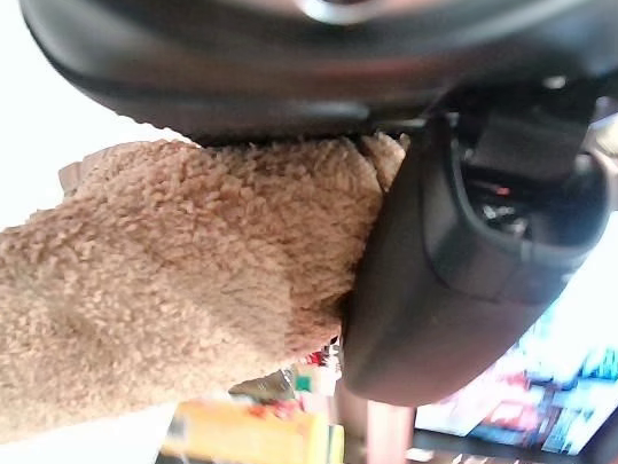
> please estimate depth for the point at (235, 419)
41.2 cm
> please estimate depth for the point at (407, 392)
8.4 cm
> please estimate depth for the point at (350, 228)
7.0 cm
